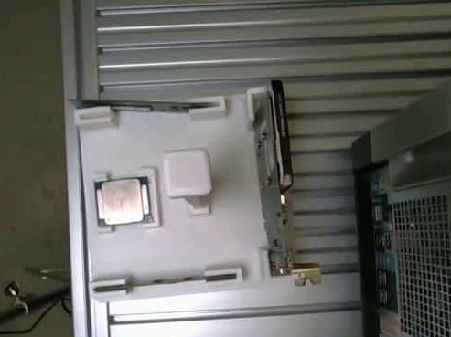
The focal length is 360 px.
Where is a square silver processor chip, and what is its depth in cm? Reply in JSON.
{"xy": [122, 199], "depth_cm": 34.6}
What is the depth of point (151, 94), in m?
0.37
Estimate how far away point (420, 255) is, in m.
0.27
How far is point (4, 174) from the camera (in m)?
1.25
